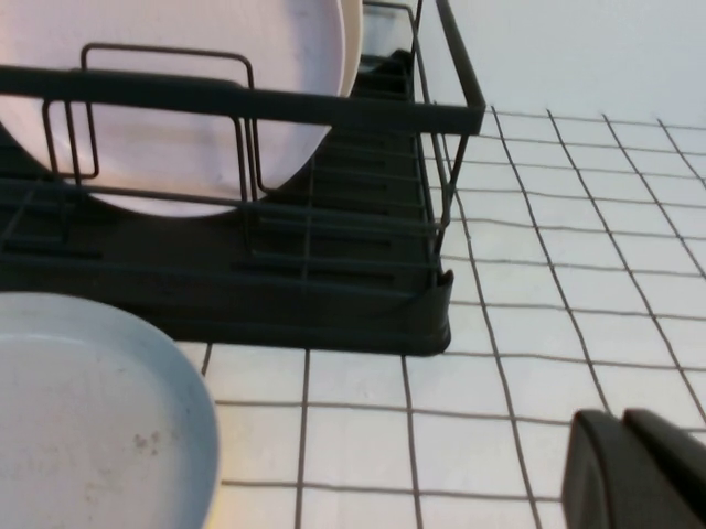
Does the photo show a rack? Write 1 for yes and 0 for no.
1
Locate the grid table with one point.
(531, 288)
